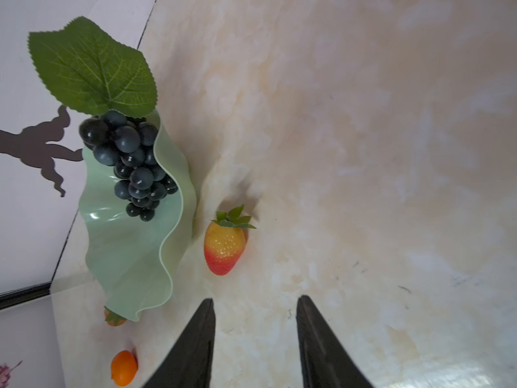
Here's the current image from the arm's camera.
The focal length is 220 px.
Operator: If the two objects switched spots, which would shift left in the camera's view, the leaf at pixel <94, 73> or the strawberry at pixel <226, 240>?
Robot: the strawberry
Operator: If a robot told to pick up whichever of the strawberry at pixel <226, 240> or the leaf at pixel <94, 73> is on the left grabbed the wrong one, which did it grab?
Robot: the strawberry
Operator: Would the pale green fruit bowl at pixel <135, 252> mostly fit inside a crop of the image's right half?
Robot: no
Operator: If this photo were mirrored side-to-side, on which side of centre would the pale green fruit bowl at pixel <135, 252> be: right or left?
Robot: right
